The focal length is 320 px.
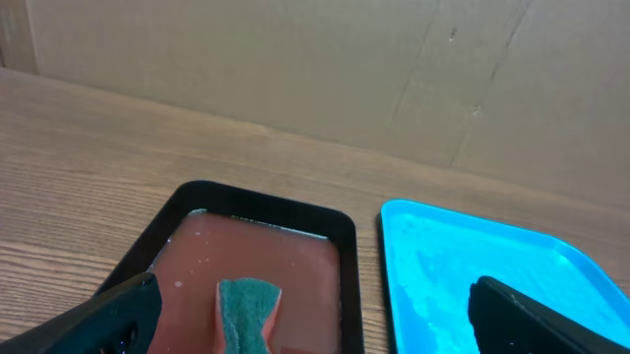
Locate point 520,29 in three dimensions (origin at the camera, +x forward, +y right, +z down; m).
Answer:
(0.528, 0.339, -0.247)

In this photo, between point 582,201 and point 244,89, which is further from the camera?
point 582,201

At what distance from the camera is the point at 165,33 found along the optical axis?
531mm

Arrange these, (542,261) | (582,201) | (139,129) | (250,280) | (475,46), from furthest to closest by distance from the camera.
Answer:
1. (582,201)
2. (475,46)
3. (139,129)
4. (542,261)
5. (250,280)

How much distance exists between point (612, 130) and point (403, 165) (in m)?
0.419

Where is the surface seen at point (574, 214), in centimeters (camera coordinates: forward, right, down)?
(60.1, 49.0, 7.0)

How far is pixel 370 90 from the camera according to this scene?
0.579m

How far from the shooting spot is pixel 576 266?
0.436 meters

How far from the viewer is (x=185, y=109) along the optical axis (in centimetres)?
58.8

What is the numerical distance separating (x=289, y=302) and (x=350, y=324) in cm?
5.6

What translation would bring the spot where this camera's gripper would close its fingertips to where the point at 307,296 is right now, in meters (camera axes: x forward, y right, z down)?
(0.196, -0.008, 0.075)

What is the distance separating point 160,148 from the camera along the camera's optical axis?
1.486 feet

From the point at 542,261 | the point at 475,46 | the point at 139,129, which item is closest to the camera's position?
the point at 542,261

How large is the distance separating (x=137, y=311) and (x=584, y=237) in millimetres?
672

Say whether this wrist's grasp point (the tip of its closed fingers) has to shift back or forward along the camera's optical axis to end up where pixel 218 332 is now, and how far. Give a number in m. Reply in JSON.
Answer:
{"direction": "forward", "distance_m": 0.138}

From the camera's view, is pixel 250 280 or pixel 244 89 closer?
pixel 250 280

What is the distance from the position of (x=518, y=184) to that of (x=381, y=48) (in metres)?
0.408

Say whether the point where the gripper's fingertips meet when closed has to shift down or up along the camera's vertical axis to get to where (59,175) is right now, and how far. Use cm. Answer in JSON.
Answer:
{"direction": "up", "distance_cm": 3.6}

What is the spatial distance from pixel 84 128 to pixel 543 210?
770mm

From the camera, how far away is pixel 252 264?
1.007 ft

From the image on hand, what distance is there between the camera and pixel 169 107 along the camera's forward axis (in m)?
0.576

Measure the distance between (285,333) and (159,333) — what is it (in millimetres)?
94

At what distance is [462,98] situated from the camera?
586 millimetres

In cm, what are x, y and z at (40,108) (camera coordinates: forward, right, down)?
(46.9, -40.9, -10.3)

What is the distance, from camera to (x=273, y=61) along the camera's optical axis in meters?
0.554

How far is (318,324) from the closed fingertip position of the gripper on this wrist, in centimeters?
19.7

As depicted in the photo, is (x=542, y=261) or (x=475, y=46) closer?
(x=542, y=261)
